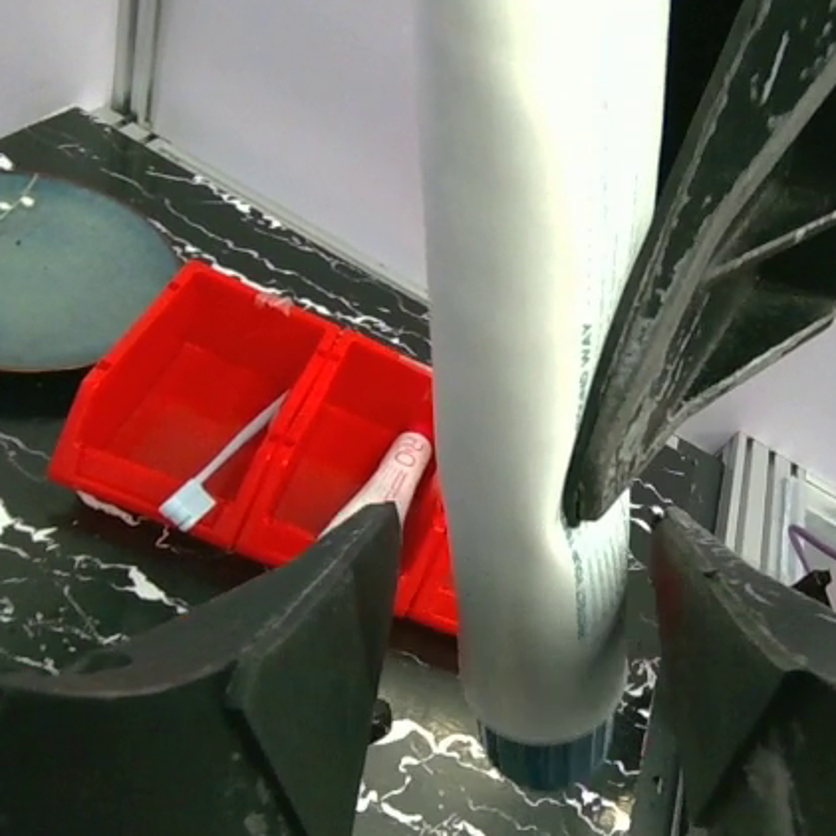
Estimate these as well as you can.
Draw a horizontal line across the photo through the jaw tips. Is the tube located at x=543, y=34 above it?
Yes.
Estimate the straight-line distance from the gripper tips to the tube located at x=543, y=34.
4 in.
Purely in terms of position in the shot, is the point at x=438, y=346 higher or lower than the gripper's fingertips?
Higher.
